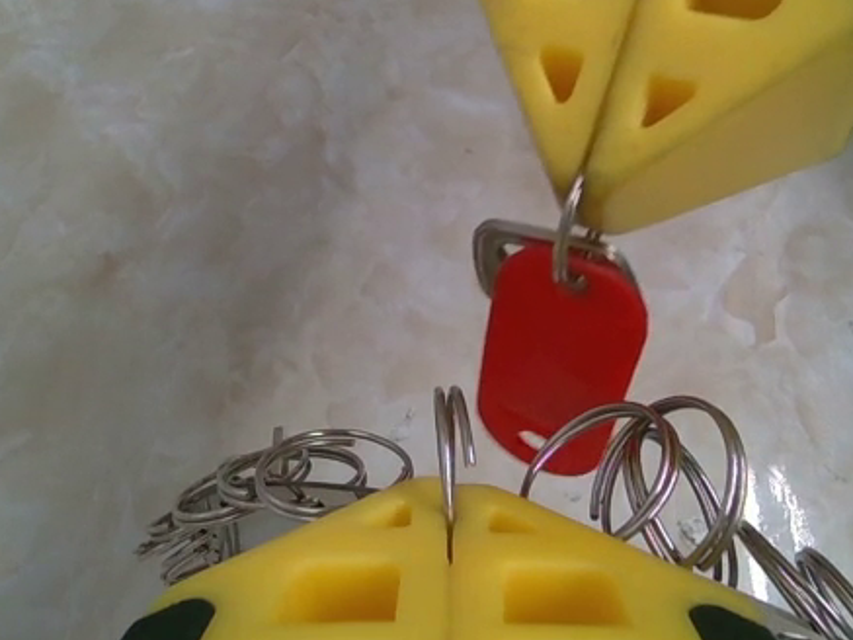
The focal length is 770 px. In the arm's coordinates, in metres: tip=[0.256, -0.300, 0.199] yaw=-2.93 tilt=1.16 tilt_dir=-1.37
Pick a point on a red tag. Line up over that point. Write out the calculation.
Red tag: at (559, 344)
Spot straight below the gripper: below the image
Offset right in the image: about 0.016 m
Offset up in the image: about 0.025 m
Image right, in the arm's axes = (cos(yaw), sin(yaw)) = (cos(-2.93), sin(-2.93)) = (-0.978, -0.210)
Image up, in the arm's axes = (-sin(yaw), cos(yaw)) = (0.210, -0.978)
Move = offset right * image right + offset up * image up = 0.016 * (-0.978, -0.210) + 0.025 * (0.210, -0.978) = (-0.010, -0.028) m
Goal = tip + move = (0.256, -0.300) + (-0.010, -0.028) = (0.246, -0.328) m
Distance to move = sqrt((-0.010)^2 + (-0.028)^2) = 0.030 m
Lined up already (within 0.02 m)? 0.030 >= 0.02, so no
